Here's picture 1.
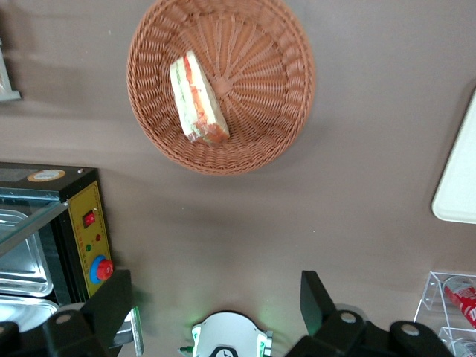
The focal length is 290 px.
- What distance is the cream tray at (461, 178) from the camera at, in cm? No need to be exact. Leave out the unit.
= 52
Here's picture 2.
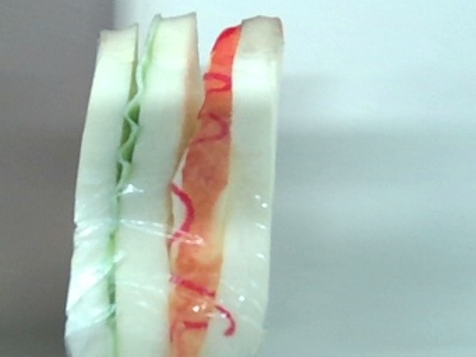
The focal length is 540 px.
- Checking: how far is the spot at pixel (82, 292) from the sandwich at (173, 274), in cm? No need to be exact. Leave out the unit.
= 2
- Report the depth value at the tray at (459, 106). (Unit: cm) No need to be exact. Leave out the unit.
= 27
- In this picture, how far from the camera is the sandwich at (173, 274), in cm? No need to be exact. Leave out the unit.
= 11
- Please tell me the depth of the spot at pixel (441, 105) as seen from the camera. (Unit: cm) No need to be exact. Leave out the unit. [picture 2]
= 27
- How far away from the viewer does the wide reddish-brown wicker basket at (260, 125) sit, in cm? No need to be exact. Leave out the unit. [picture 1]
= 51
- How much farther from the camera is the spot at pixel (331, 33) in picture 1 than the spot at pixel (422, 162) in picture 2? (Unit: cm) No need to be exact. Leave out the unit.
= 18
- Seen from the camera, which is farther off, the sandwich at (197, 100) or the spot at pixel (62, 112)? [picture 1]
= spot at pixel (62, 112)
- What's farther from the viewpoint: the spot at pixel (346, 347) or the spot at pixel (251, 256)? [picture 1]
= spot at pixel (251, 256)
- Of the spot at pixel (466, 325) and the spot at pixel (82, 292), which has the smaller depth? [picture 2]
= spot at pixel (82, 292)
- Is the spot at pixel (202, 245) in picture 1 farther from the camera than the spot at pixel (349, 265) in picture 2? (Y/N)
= Y
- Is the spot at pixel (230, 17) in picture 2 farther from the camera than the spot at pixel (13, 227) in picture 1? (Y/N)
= N
